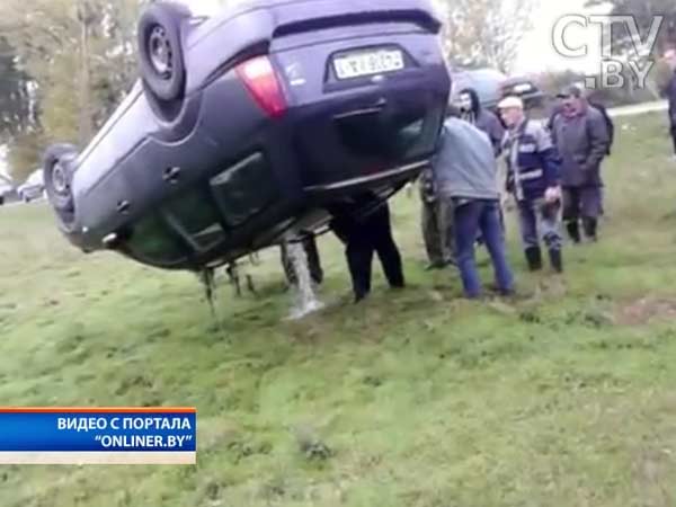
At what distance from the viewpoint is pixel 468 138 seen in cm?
677

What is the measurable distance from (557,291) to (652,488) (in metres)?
3.11

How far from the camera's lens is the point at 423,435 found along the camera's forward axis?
481 centimetres

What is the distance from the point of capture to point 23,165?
123ft

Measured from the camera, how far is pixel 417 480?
4.36m

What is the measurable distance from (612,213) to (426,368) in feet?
18.4

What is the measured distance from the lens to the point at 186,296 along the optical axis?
8.75 meters

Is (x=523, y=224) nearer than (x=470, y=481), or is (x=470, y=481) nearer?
(x=470, y=481)

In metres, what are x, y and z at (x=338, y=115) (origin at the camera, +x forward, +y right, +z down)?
(5.32, 0.00, -0.67)

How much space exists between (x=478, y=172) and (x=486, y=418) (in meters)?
2.22

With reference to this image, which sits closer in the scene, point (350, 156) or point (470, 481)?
point (470, 481)

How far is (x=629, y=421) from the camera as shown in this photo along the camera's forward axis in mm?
4621

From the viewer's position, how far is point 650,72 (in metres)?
25.4

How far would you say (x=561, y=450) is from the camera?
445 cm

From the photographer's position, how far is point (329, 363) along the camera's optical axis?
601 cm

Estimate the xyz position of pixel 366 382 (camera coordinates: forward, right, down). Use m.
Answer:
(5.63, 0.15, 0.66)

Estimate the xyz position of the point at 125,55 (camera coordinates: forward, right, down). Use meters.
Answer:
(26.16, -5.08, -4.73)

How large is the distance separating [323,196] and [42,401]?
80.4 inches

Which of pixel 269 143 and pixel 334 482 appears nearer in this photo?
pixel 334 482

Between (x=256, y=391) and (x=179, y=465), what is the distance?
1008 millimetres

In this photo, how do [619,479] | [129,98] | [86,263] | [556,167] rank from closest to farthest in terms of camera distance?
[619,479] → [129,98] → [556,167] → [86,263]

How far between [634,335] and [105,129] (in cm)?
320

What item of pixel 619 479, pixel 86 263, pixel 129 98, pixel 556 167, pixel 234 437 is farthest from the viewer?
pixel 86 263
